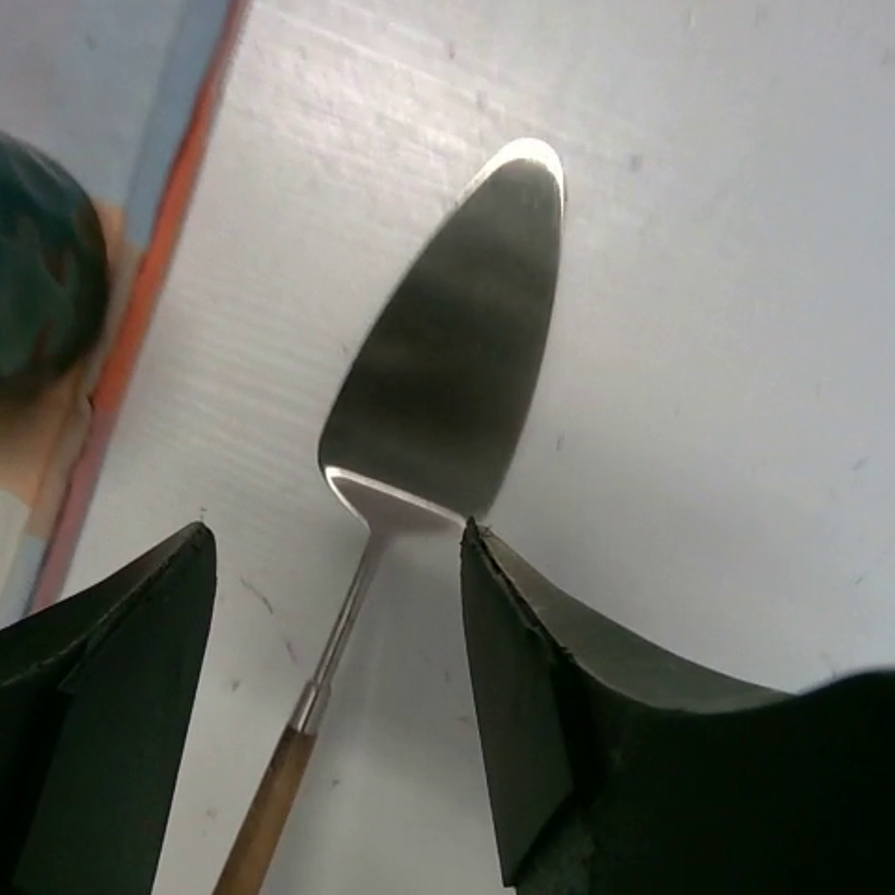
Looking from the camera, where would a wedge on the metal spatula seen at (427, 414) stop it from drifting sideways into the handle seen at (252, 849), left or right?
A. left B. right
A. left
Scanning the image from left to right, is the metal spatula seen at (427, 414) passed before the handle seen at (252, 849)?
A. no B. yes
A. no
